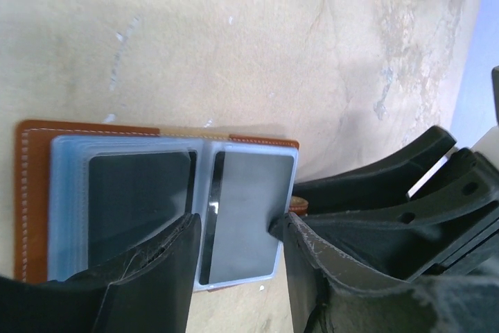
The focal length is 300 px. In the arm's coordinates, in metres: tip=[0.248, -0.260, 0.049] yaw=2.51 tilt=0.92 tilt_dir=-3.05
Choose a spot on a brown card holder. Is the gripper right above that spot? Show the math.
Brown card holder: at (37, 132)
Spot straight below the gripper: (208, 204)
Offset right in the image ~ -0.071 m
Offset up in the image ~ 0.046 m
Image right, in the arm's axes = (cos(yaw), sin(yaw)) = (cos(2.51), sin(2.51)) = (-0.807, 0.590)
Image up, in the arm's axes = (-sin(yaw), cos(yaw)) = (-0.590, -0.807)
Move = offset right * image right + offset up * image up = -0.071 * (-0.807, 0.590) + 0.046 * (-0.590, -0.807) = (0.030, -0.079) m
New position = tip + move = (0.248, -0.260) + (0.030, -0.079) = (0.278, -0.339) m
Length of the move = sqrt(0.030**2 + (-0.079)**2) = 0.085 m
Lined up (within 0.02 m)? 0.085 >= 0.02, so no
